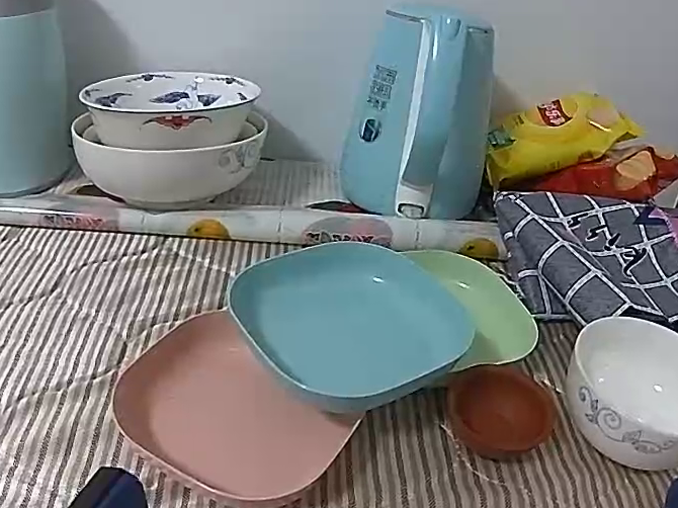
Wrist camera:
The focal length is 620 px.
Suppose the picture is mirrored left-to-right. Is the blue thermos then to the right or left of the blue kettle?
Right.
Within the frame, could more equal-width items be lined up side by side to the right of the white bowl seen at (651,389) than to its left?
No.
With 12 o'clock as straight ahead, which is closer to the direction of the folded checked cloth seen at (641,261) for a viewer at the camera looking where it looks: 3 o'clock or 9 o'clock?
3 o'clock.
